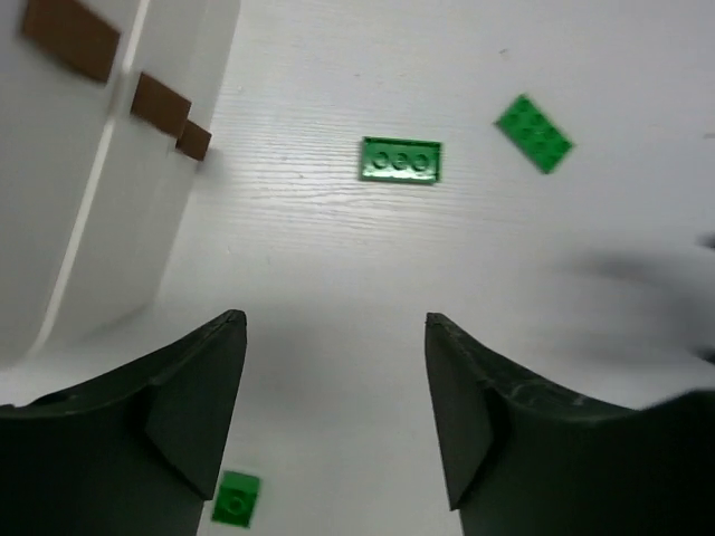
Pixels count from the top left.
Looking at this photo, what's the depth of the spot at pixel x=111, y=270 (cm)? 23.6
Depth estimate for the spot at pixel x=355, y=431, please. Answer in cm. 37.0
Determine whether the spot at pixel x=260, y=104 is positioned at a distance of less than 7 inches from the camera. No
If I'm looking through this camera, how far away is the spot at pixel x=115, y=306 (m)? 0.264
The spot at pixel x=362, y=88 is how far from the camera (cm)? 35.0
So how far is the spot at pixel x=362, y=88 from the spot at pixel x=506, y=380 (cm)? 31.3
